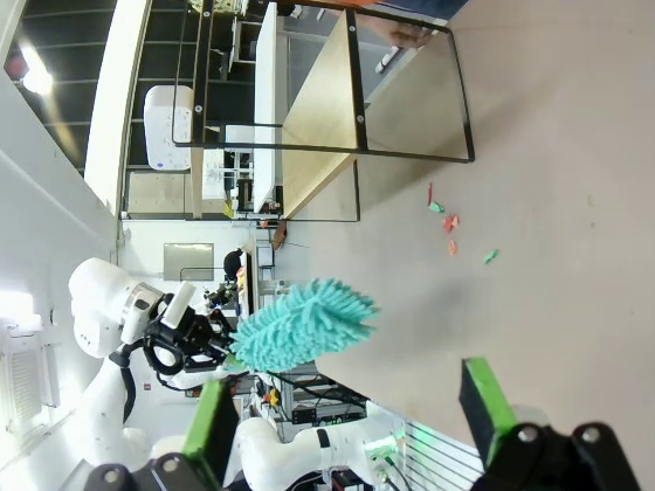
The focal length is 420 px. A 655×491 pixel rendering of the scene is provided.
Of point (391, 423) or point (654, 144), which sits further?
point (391, 423)

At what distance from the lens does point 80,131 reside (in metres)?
4.89

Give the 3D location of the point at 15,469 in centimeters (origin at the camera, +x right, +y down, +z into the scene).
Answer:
(-209.6, 149.0, 196.2)

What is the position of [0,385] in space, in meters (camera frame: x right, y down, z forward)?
(-2.140, 0.905, 2.046)

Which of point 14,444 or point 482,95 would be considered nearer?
point 482,95

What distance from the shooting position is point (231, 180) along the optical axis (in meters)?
5.19

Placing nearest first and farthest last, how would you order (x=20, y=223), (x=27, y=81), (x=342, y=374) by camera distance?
(x=342, y=374) → (x=20, y=223) → (x=27, y=81)

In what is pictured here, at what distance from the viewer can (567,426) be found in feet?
1.16

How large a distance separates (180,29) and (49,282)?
14.185 ft

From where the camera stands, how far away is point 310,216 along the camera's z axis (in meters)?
1.26

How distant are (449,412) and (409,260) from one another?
0.25m

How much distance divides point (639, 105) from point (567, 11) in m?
0.13

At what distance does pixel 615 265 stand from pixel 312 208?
98.2 centimetres

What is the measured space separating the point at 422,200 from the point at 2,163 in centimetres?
293.2

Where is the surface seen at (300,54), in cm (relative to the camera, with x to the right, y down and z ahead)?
(-17.4, -119.3, 244.0)

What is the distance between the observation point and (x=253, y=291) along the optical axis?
2.35m

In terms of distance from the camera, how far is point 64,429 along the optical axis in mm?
2986

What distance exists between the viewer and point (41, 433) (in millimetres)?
2525

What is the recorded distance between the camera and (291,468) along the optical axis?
35.31 inches

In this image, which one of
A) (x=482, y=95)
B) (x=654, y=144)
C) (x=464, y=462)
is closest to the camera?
(x=654, y=144)

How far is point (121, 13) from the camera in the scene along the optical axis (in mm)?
5138

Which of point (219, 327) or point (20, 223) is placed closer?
point (219, 327)

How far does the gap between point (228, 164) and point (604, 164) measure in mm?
5154
